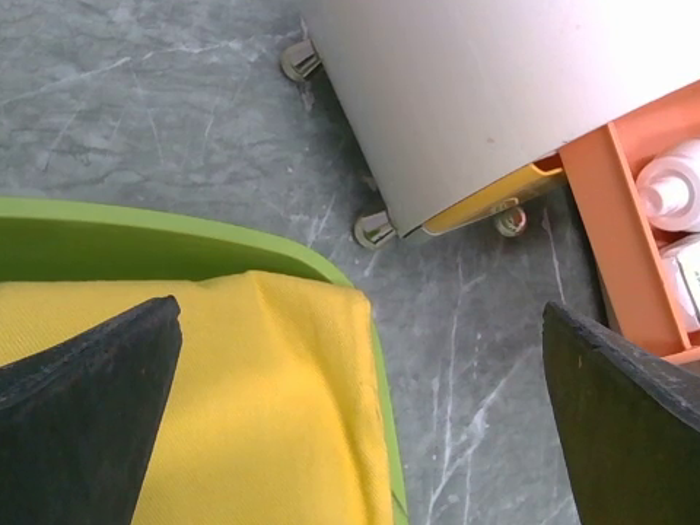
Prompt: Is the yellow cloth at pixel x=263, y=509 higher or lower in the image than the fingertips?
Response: lower

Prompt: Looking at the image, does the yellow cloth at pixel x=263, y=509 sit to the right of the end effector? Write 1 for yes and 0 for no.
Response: 0

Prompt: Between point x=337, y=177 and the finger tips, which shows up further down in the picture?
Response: the finger tips

